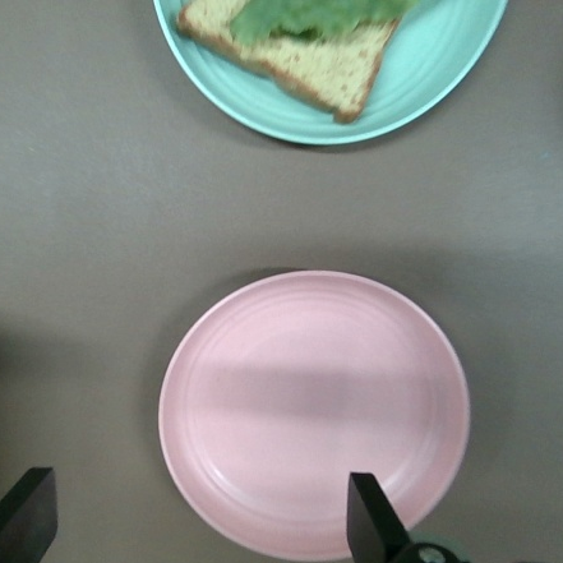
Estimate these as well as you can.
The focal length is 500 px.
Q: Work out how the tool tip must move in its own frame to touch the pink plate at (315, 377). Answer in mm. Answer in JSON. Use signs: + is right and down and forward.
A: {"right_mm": 66, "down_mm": -3, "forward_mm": 172}
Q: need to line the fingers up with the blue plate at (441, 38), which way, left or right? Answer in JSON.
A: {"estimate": "right"}
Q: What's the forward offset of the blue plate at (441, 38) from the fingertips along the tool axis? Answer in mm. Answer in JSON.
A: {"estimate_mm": 141}
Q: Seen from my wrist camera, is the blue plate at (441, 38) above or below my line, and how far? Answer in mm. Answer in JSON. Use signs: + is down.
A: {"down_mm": -210}
